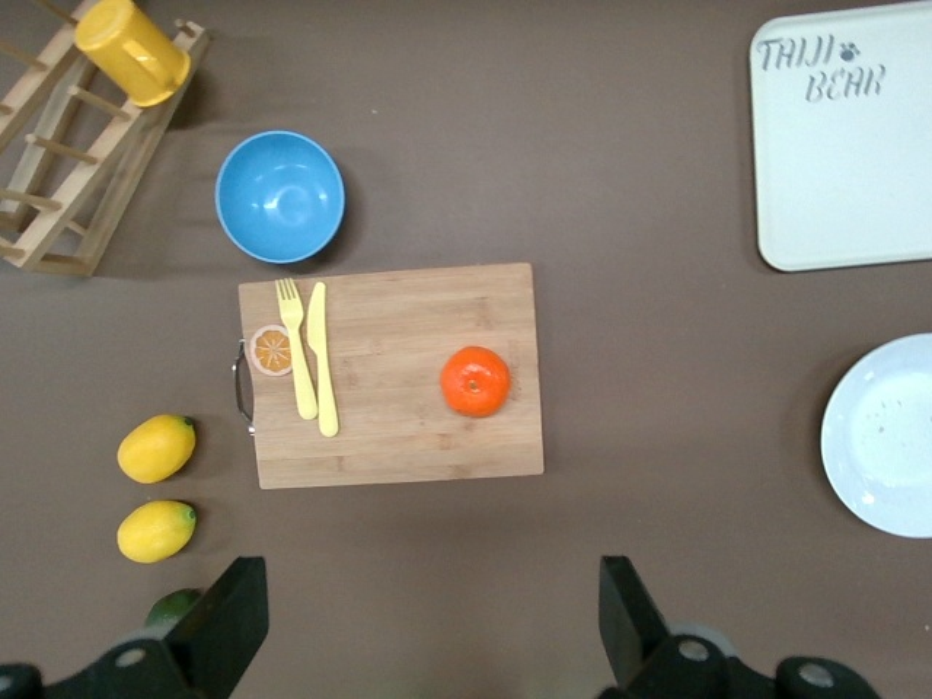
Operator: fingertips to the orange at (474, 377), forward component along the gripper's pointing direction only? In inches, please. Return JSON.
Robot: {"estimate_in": 16.2}
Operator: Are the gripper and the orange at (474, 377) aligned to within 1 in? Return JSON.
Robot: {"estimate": true}
